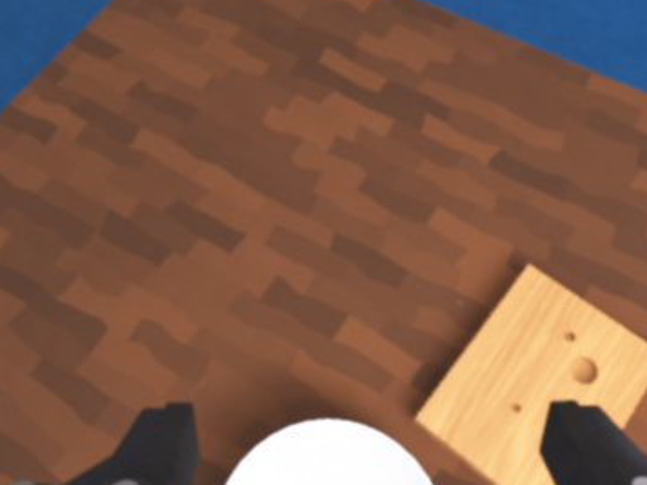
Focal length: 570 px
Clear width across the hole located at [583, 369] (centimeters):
2.4
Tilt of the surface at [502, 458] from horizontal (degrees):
0
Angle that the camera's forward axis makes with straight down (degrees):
25
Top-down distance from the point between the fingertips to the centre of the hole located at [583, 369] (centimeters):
23.2
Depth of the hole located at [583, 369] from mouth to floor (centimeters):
0.8
